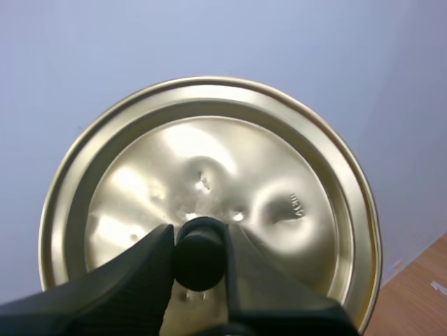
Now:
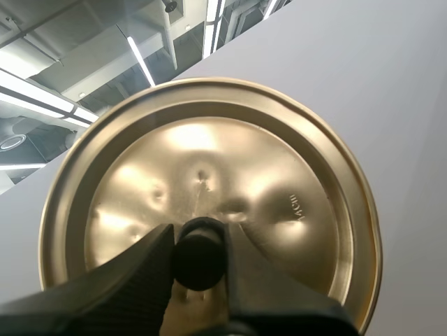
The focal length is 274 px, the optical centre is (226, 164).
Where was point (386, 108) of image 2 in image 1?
[358, 11]
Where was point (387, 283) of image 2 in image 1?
hidden
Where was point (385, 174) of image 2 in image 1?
[348, 96]
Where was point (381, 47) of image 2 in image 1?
out of view
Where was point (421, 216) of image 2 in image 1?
[377, 143]
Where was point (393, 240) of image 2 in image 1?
hidden
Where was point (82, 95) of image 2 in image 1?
out of view
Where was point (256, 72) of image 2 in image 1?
out of view
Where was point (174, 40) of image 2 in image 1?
out of view
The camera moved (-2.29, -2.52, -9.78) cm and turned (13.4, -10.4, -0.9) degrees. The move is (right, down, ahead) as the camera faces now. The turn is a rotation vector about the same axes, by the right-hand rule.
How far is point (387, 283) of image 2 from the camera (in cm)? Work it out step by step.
Match in image 1: hidden, so can't triangulate
Depth by eye: about 52.1 cm
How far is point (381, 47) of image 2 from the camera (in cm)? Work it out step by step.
Match in image 1: out of view, so can't triangulate
Depth by eye: about 50.3 cm
